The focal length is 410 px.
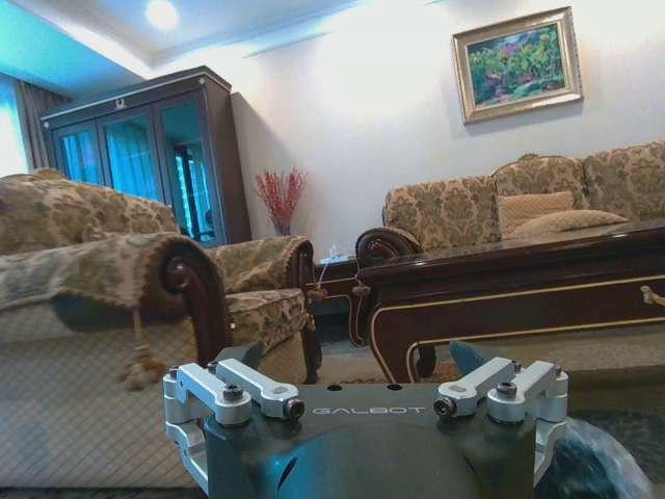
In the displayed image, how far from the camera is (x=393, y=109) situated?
3.16 m

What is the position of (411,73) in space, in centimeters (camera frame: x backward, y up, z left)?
(-311.7, 139.1, -57.9)

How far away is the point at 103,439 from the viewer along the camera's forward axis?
1043 mm

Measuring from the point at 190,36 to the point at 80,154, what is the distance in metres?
1.36

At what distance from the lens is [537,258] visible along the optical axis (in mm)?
920

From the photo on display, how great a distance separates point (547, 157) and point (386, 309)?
7.466 feet

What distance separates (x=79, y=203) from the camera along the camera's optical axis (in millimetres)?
1493

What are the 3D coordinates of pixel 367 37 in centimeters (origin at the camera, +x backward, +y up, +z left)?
(-318.9, 170.1, -24.5)

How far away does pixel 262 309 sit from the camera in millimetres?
1299

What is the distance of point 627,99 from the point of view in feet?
9.13

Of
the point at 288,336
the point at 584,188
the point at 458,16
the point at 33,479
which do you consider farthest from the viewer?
the point at 458,16

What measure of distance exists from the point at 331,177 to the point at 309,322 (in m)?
1.70

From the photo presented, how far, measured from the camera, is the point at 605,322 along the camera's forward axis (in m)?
0.92

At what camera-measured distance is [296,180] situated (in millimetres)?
3310

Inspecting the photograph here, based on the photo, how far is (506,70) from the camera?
2948mm

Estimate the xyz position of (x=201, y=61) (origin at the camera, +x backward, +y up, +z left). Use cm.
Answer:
(-348.3, 165.8, 115.0)

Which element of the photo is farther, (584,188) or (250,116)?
(250,116)

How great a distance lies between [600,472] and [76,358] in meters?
1.17

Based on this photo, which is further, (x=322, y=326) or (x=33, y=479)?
(x=322, y=326)

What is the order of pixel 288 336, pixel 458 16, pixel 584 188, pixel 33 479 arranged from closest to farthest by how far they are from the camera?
pixel 33 479 < pixel 288 336 < pixel 584 188 < pixel 458 16

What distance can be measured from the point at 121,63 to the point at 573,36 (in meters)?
3.39

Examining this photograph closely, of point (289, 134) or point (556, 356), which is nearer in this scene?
point (556, 356)

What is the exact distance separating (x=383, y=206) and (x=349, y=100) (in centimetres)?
88.4
